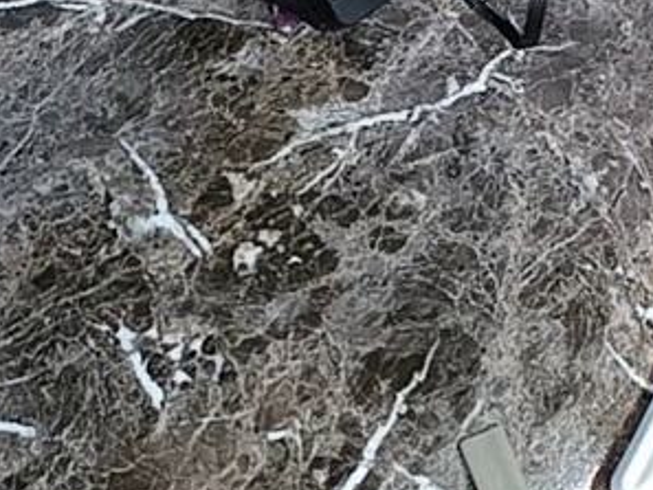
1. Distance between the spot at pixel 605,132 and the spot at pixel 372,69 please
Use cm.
Taking depth into account, the spot at pixel 605,132 and the spot at pixel 372,69 are 14.8 centimeters apart.
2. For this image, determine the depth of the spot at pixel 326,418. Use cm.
From the viewpoint of this photo, the spot at pixel 326,418 is 32.9 centimeters away.
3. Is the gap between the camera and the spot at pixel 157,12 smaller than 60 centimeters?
yep
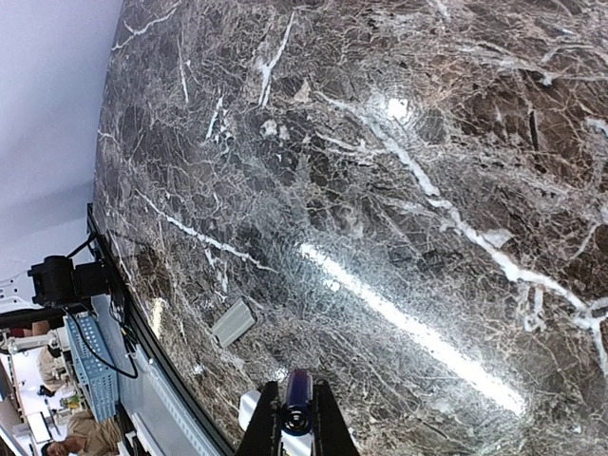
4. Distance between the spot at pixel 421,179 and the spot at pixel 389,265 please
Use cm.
Taking depth into account, the spot at pixel 421,179 and the spot at pixel 389,265 are 4.8 centimeters apart.
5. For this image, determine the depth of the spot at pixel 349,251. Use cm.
From the viewpoint of this photo, the spot at pixel 349,251 is 18.1 centimeters away.
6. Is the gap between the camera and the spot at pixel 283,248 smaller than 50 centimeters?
yep
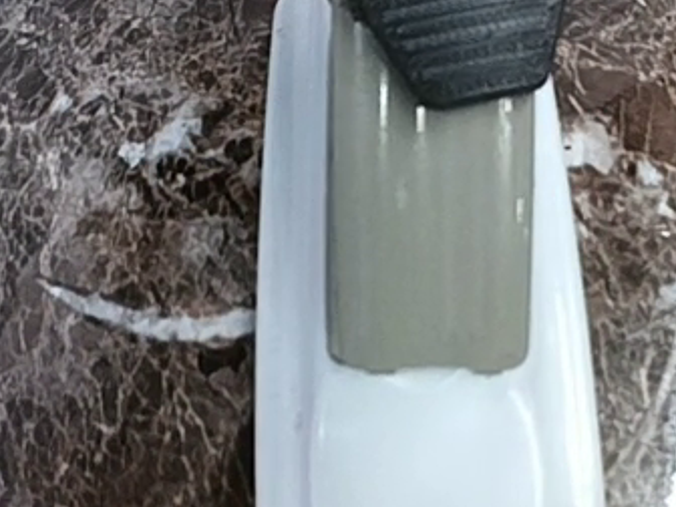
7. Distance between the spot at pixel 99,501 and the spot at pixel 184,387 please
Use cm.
Taking depth into account, the spot at pixel 99,501 and the spot at pixel 184,387 are 2.5 centimeters apart.
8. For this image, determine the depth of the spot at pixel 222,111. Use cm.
From the viewpoint of this photo, the spot at pixel 222,111 is 13.4 centimeters away.
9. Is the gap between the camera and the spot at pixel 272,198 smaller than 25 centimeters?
yep
